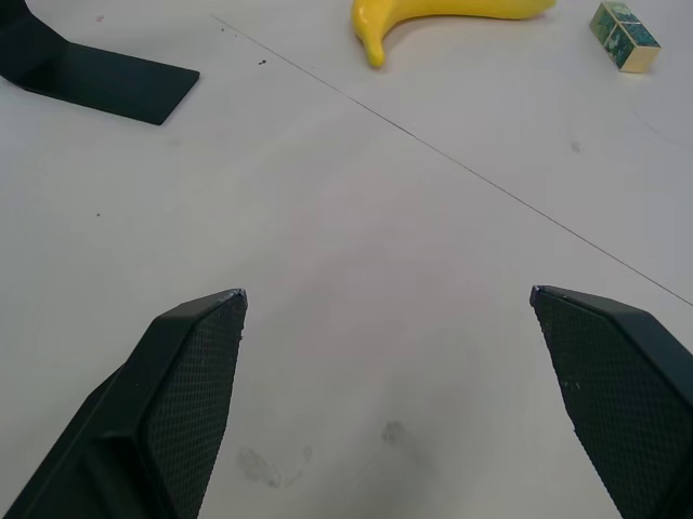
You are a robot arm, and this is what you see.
quick q: the spot at pixel [557, 334] under 0.2 m from the cam?
Yes

How much distance lies between the spot at pixel [557, 334] and the small green box located at [625, 35], point to point? Measure in meters.
Looks like 0.353 m.

depth of the small green box located at [625, 35]
Measure in meters.
The small green box located at [625, 35] sits about 0.333 m away.

is the spot at pixel [644, 327] further away than 0.03 m from cam
Yes

The spot at pixel [373, 433] — depth? Measure in meters.
0.159 m.

